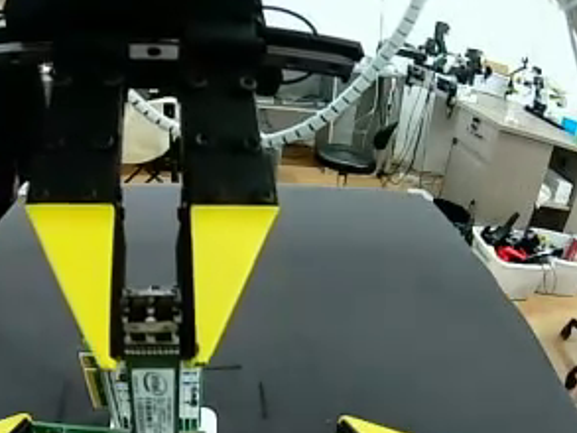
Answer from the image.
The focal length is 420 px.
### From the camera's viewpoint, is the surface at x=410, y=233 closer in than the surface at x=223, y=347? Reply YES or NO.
NO.

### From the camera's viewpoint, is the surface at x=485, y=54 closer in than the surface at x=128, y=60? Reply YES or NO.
NO.

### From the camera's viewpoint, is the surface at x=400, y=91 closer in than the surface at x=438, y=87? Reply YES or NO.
NO.

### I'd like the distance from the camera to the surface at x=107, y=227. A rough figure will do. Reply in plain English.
The z-distance from the camera to the surface at x=107, y=227 is 11 cm.

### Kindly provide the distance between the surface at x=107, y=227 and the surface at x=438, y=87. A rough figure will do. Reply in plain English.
From the surface at x=107, y=227 to the surface at x=438, y=87 it is 226 cm.

